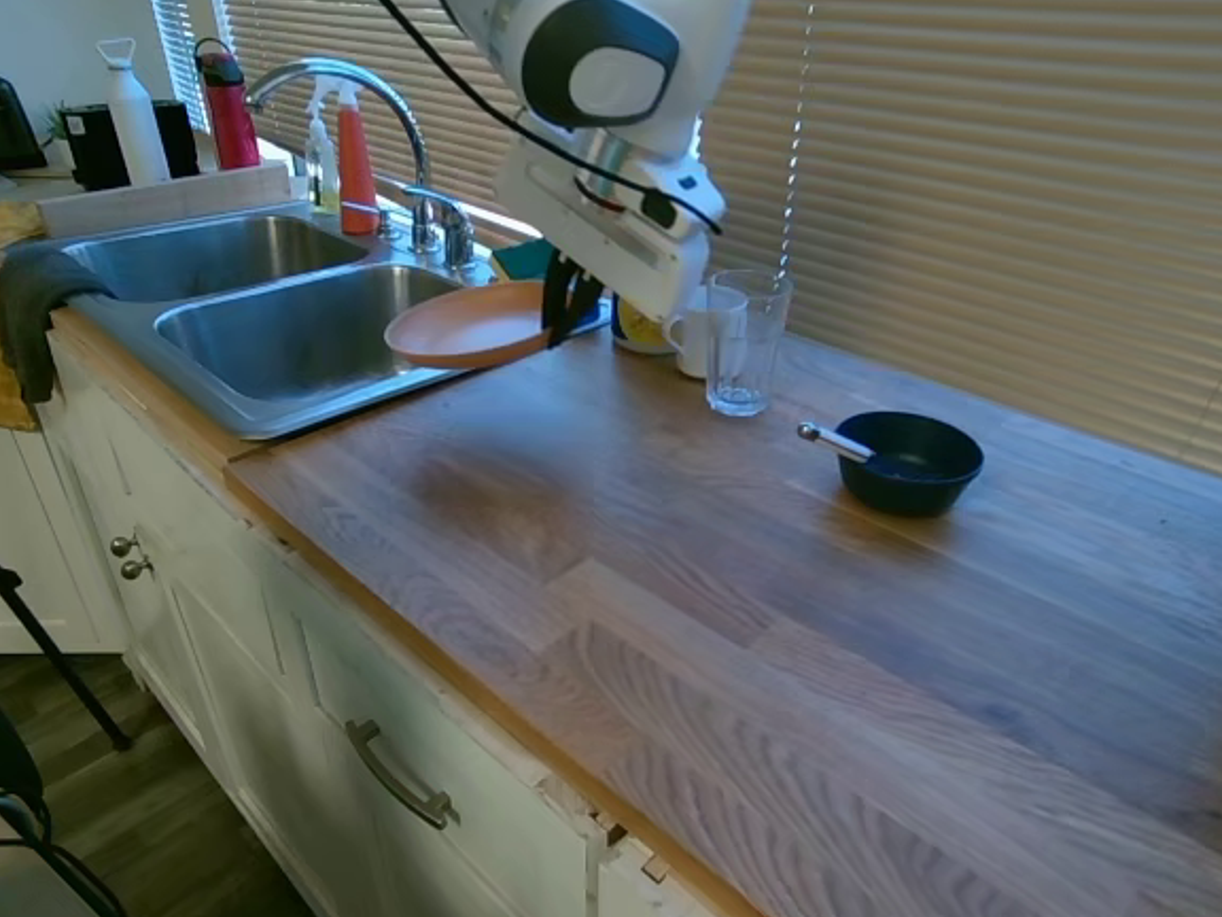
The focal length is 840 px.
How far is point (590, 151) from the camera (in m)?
0.621
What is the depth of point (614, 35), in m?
0.505
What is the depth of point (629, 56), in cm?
52.0
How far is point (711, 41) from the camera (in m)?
0.559
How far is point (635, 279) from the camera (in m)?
0.676
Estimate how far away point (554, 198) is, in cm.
68.9
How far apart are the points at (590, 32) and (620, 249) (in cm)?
19.3
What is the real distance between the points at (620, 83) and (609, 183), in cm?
9.9
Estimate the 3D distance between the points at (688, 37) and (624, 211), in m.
0.139
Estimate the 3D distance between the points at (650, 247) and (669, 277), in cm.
3.0
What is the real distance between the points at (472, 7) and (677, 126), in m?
0.161
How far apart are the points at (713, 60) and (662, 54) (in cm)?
5.8
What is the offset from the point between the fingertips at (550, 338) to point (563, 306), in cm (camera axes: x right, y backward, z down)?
1.3, 3.9, -2.2
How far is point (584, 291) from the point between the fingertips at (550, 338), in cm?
7.4
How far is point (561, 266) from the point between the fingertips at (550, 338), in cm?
7.9
